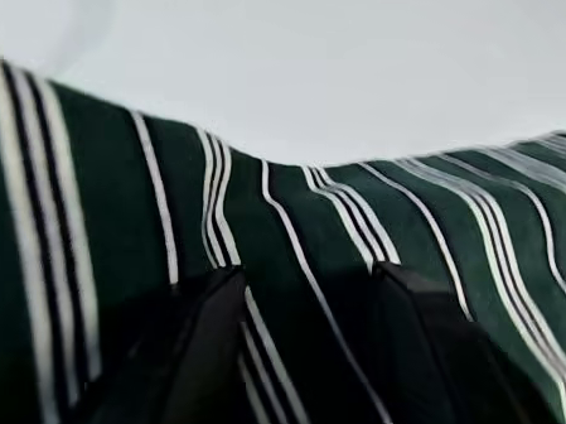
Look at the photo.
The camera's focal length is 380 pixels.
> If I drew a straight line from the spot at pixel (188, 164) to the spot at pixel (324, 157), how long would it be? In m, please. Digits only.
0.051
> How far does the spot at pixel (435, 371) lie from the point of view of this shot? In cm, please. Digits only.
6.0
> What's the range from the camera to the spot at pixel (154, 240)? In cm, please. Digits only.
10.3
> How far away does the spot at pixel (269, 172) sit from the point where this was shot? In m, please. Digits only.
0.128
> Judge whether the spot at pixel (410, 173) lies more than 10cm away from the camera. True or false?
True.
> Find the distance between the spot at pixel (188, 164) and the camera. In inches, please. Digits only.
4.6
